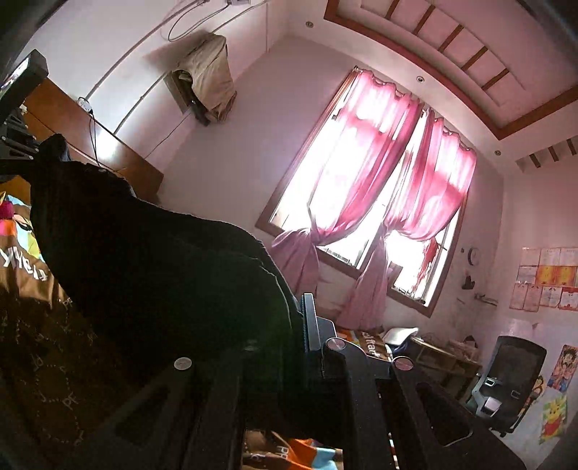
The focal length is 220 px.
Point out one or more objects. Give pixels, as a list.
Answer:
- window (359,233)

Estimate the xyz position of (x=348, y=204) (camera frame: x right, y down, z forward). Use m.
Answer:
(0.456, -0.325, 1.736)

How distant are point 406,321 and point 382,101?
228.2 cm

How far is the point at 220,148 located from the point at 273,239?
3.042 ft

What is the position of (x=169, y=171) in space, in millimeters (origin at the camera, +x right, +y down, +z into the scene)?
(-1075, -654, 1681)

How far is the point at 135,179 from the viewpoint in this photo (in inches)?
48.88

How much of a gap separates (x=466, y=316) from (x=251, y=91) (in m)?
3.350

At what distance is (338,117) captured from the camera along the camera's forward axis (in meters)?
1.833

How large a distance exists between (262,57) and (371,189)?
6.388 feet

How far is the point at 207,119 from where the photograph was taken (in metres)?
1.674

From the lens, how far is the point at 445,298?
186.4 centimetres

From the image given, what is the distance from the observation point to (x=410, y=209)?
1807 mm

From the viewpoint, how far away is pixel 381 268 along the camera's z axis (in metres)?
1.771

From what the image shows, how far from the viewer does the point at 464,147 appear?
6.544ft

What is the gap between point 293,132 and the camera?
180.7 centimetres
